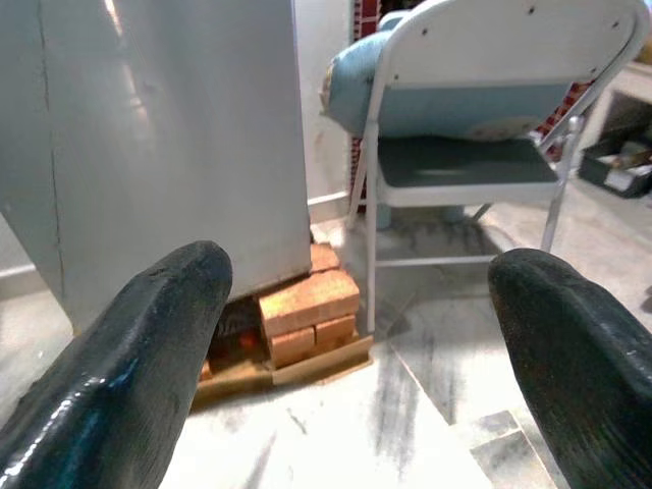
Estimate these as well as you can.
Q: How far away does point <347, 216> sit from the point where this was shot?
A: 139.1 centimeters
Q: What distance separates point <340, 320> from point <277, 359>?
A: 16.1 centimeters
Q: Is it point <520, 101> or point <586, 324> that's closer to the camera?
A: point <586, 324>
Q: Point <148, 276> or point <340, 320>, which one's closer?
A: point <148, 276>
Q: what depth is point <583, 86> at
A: 79.1 centimeters
